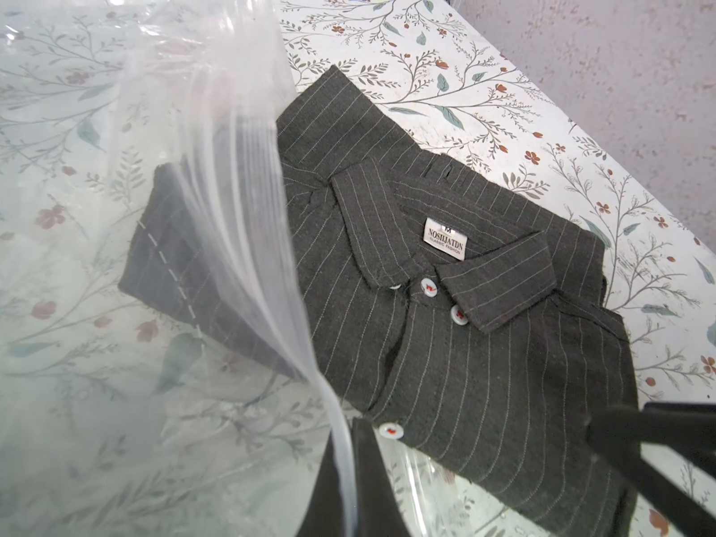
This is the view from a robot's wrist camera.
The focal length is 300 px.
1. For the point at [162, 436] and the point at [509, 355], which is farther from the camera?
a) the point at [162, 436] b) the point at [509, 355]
b
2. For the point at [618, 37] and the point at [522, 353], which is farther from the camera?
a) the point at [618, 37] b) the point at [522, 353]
a
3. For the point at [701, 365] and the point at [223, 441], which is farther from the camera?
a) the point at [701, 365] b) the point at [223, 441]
a
